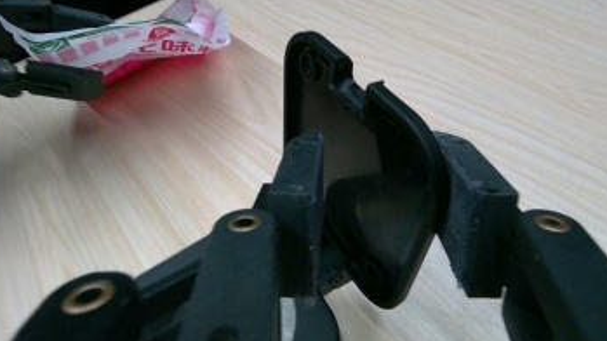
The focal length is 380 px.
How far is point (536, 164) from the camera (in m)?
0.265
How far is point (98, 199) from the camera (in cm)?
28.1
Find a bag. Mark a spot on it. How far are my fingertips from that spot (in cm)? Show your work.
Where the fingertips would meet: at (373, 161), depth ≈ 11.2 cm
Bag: at (141, 39), depth ≈ 28.8 cm
Ahead = object depth − fingertip depth = 28.8 − 11.2 = 17.6 cm
Right of the fingertips ≈ -16.3 cm
Down from the fingertips ≈ -8.3 cm
Total distance = √(ahead² + right² + down²) = √(17.6² + (-16.3)² + (-8.3)²) = 25.4 cm
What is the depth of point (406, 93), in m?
0.327
